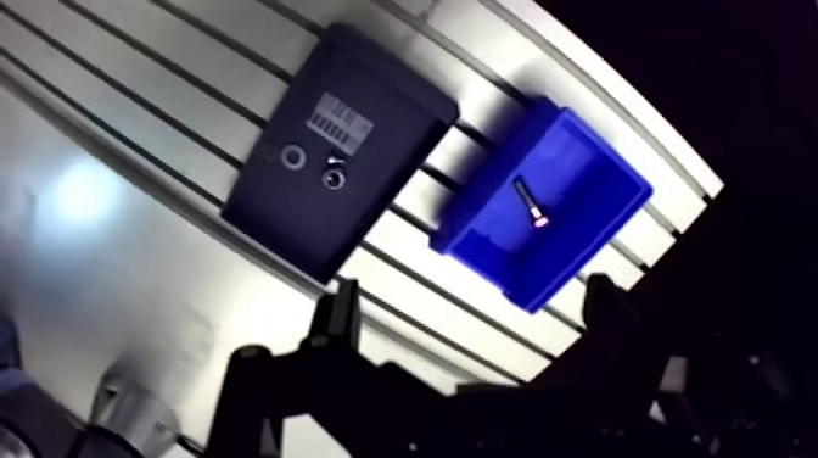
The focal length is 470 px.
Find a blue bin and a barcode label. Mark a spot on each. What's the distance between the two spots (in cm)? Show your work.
Blue bin: at (589, 190), depth: about 39.6 cm
Barcode label: at (336, 121), depth: about 39.5 cm
Offset in the image plane: about 23.5 cm
Depth offset = 39.6 - 39.5 = 0.1 cm
Straight-line distance = sqrt(offset in the image plane^2 + depth offset^2) = sqrt(23.5^2 + 0.1^2) = 23.5 cm
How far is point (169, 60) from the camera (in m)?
0.386
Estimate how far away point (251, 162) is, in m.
0.412
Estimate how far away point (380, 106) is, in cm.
38.5
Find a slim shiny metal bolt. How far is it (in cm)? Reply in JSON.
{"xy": [534, 210], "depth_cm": 40.7}
